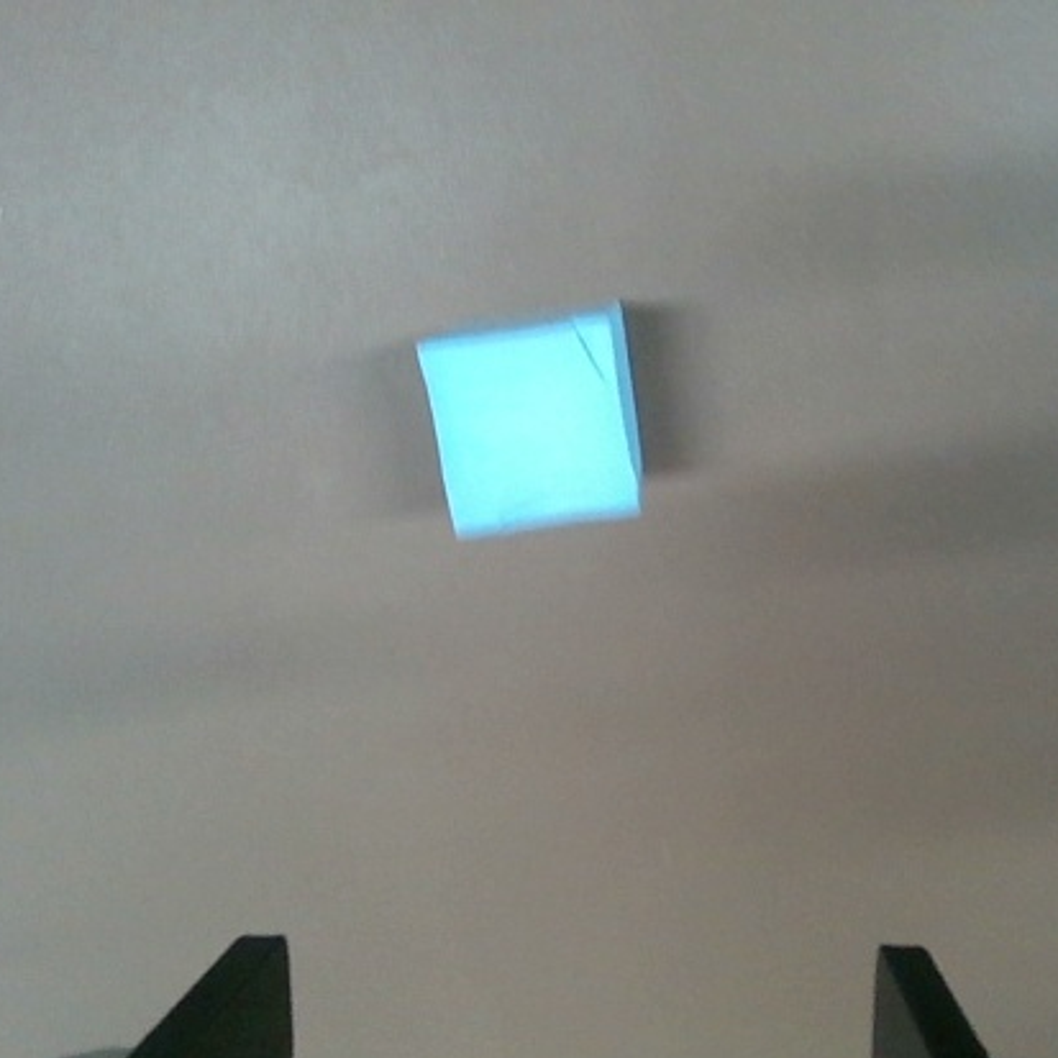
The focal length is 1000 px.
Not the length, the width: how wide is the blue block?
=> Roughly 6.2 cm
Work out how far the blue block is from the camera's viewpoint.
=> Roughly 30.6 cm
